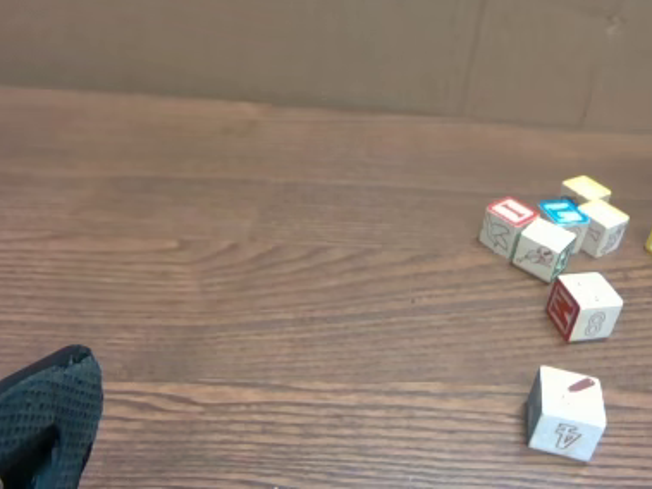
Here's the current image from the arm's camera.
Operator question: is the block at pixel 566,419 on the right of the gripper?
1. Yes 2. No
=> 1. Yes
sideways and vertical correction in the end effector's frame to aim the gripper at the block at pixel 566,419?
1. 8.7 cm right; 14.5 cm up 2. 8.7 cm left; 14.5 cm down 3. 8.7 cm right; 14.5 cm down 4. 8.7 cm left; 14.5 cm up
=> 3. 8.7 cm right; 14.5 cm down
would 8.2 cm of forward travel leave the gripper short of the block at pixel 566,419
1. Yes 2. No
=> 1. Yes
